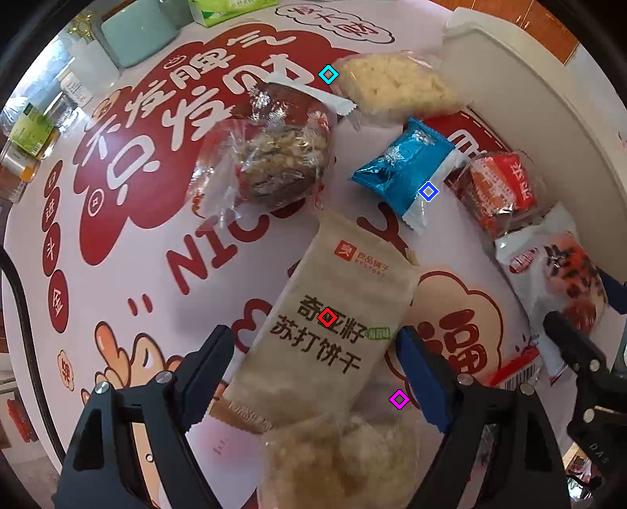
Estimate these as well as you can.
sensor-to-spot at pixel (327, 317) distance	10.9 centimetres
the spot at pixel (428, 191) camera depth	11.7 centimetres
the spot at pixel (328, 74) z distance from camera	14.2 centimetres
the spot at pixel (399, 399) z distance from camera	11.2 centimetres
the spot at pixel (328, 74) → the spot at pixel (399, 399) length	22.5 centimetres
